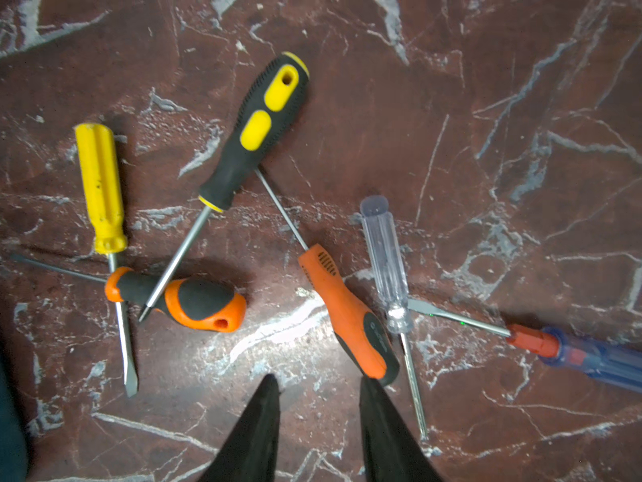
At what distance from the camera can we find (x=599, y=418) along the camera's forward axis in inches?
6.86

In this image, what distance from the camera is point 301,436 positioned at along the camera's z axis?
0.184 meters

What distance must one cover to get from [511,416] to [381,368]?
0.334 feet

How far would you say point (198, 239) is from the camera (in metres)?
0.169

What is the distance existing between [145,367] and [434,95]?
0.241 metres

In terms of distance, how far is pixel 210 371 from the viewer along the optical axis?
7.11 inches

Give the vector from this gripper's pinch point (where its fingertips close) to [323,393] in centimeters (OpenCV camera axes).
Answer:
(0.2, 4.4, 8.3)

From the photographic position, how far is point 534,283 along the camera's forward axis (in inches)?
6.45

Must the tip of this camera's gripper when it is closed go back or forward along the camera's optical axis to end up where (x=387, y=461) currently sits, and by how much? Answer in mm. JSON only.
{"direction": "back", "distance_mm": 32}

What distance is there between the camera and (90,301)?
6.97 inches

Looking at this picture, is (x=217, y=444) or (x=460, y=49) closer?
(x=460, y=49)

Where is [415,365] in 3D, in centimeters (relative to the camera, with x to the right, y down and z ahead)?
(6.0, 7.4, 17.4)

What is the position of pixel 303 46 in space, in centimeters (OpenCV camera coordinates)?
(-1.0, -10.2, 15.1)

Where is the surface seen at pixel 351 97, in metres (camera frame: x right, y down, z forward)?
(0.017, -0.076, 0.153)

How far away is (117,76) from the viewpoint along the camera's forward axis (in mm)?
156

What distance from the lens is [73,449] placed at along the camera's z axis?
0.193 m

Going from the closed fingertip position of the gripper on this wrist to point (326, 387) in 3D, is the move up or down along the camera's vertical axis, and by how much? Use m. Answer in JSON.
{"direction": "down", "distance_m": 0.040}

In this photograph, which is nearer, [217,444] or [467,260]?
[467,260]

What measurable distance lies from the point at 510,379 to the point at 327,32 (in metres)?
0.223

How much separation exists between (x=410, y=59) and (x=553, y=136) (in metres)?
0.090

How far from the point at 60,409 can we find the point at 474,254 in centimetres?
29.4

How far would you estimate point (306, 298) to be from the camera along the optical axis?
171 millimetres

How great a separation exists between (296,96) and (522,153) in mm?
130

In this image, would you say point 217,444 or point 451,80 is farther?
point 217,444

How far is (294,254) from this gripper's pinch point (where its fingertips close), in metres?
0.084
